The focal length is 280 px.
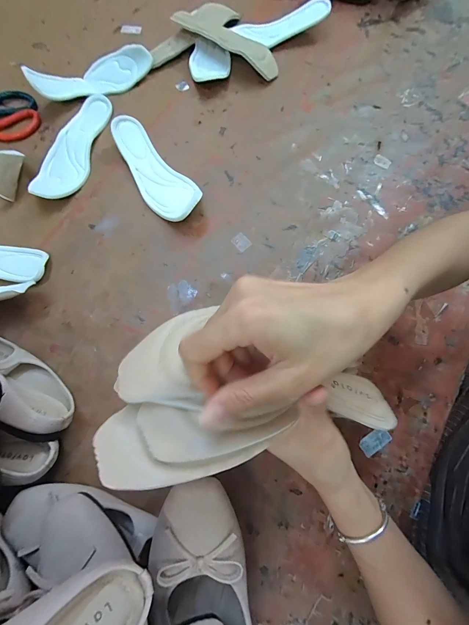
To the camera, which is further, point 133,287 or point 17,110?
point 17,110

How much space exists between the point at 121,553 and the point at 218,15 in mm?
827

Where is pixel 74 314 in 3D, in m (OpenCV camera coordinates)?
(-0.220, 0.002, 0.392)

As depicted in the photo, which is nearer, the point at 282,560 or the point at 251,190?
the point at 282,560

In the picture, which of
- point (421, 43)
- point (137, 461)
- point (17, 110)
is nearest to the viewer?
point (137, 461)

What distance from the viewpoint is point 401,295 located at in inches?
7.21

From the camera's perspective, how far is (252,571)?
0.309 meters

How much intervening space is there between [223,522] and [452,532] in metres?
0.302

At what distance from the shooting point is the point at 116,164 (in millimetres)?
472

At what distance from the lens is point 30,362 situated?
0.353 m

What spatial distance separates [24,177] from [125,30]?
0.405 meters

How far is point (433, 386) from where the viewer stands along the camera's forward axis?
0.369m

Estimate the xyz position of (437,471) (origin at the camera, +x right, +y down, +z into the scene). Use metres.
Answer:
(0.281, 0.221, 0.394)

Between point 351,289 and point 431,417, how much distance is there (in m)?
0.289

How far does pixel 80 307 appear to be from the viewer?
39.4cm

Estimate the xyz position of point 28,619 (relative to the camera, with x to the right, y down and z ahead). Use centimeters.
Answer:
(-12.5, 18.7, 17.3)

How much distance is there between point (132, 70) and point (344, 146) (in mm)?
418

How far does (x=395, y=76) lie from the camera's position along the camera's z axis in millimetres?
529

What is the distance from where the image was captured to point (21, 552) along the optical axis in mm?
278

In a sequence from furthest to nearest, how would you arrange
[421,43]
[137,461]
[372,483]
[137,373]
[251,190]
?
[421,43] > [251,190] > [372,483] > [137,373] > [137,461]

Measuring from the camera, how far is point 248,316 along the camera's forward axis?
0.492 ft

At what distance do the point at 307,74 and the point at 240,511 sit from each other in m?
0.720
